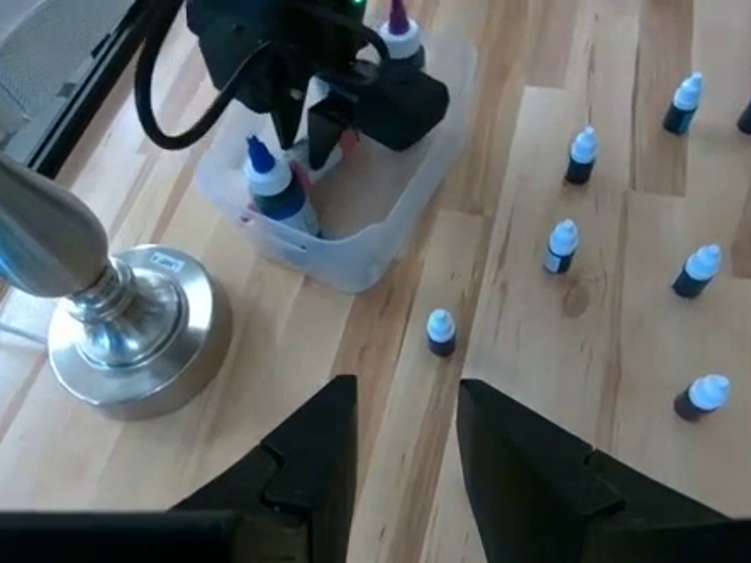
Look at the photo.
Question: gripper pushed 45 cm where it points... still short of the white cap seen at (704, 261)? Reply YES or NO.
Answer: NO

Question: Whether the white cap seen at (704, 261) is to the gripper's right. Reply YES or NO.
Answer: YES

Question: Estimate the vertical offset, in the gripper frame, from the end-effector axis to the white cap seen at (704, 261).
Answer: down 3.3 cm

